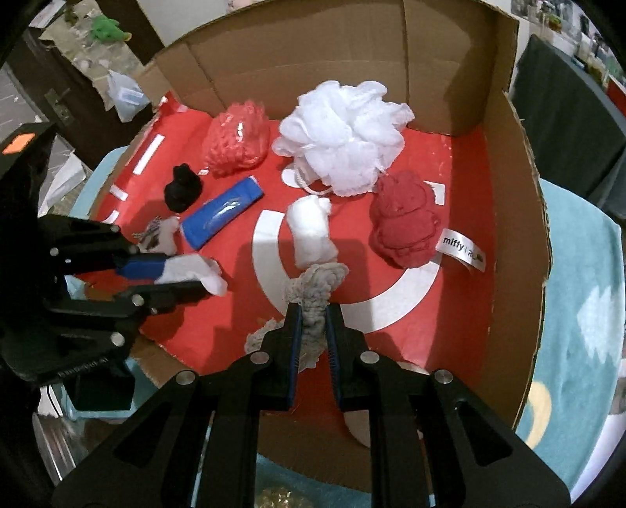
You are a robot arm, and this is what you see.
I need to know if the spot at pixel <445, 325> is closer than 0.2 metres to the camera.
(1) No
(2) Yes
2
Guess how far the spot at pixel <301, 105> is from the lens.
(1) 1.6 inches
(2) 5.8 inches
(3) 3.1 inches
2
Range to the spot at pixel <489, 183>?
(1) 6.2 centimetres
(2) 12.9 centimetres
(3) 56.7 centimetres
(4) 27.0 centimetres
2
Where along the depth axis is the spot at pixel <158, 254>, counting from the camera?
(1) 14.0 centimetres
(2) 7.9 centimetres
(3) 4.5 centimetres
1
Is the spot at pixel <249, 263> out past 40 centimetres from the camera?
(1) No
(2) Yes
1
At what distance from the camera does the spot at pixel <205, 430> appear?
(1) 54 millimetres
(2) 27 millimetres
1
